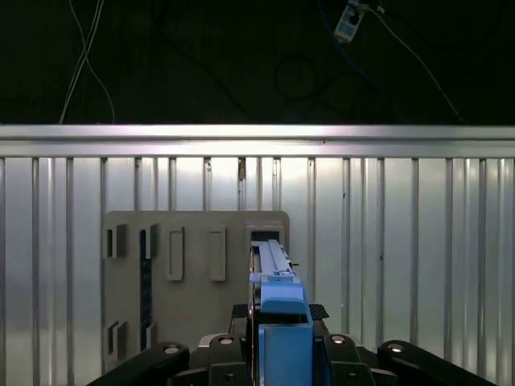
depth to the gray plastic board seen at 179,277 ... 347 millimeters
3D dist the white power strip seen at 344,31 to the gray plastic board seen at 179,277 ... 1163 millimeters
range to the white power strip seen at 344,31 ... 1178 millimeters
